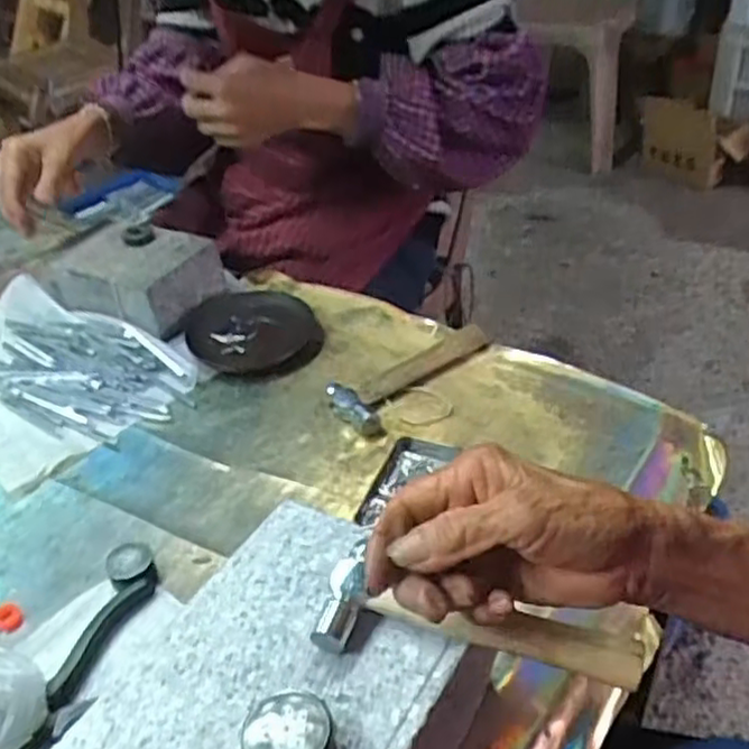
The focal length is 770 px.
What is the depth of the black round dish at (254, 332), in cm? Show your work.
Edge pixels: (184, 332), (323, 332)
True span parallel to the image plane ≈ 13.6 cm
Apparent span = 323 − 184 = 139 px
Depth = focal length × true span / apparent span = 770 × 13.6 / 139 = 75.3 cm
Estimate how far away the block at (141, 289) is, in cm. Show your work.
Edge pixels: (33, 271), (225, 287)
True span parallel to the image plane ≈ 20.4 cm
Apparent span = √((225 − 33)² + (287 − 271)²) = 193 px
Depth = focal length × true span / apparent span = 770 × 20.4 / 193 = 81.4 cm
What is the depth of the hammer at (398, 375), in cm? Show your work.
Edge pixels: (333, 409), (489, 341)
True span parallel to the image plane ≈ 14.7 cm
Apparent span = √((489 − 333)² + (409 − 341)²) = 170 px
Depth = focal length × true span / apparent span = 770 × 14.7 / 170 = 66.6 cm
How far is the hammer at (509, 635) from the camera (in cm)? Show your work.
Edge pixels: (333, 568), (651, 660)
True span parallel to the image plane ≈ 16.1 cm
Apparent span = √((651 − 333)² + (660 − 568)²) = 331 px
Depth = focal length × true span / apparent span = 770 × 16.1 / 331 = 37.5 cm
